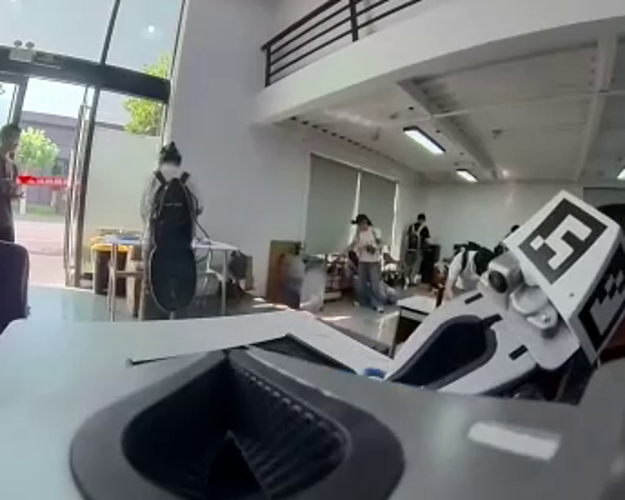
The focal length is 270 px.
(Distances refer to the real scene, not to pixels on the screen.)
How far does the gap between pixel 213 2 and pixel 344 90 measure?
2.608 m

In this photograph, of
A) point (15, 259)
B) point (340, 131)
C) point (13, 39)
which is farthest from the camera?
point (340, 131)

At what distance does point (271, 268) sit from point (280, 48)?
3492mm

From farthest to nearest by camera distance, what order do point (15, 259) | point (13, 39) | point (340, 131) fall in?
point (340, 131) → point (13, 39) → point (15, 259)

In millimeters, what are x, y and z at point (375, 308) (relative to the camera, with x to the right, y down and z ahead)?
(1121, 1026, 5032)

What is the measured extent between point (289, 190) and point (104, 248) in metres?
3.004

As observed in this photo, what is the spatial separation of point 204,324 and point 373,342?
2947 millimetres

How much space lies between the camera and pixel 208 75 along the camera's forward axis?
3.125 metres

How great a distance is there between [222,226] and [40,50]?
3367mm

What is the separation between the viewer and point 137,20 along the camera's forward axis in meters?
2.422

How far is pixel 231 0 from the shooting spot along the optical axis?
313.6 centimetres

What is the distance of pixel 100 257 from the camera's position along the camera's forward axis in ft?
8.034

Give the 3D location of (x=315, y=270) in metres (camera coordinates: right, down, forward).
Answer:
(0.046, 0.311, 4.361)

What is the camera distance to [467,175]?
5.907 meters

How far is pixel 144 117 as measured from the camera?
279.7 cm

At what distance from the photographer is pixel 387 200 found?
6811mm

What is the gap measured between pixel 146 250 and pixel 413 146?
16.757 feet

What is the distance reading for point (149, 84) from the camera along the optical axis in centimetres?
271.2

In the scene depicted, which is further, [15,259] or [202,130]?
[202,130]

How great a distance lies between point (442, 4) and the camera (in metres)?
1.819

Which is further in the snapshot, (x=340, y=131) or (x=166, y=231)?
(x=340, y=131)

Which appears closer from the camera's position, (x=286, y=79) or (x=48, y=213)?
(x=48, y=213)

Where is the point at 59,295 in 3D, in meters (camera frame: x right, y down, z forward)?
(-2.682, 0.596, 2.160)
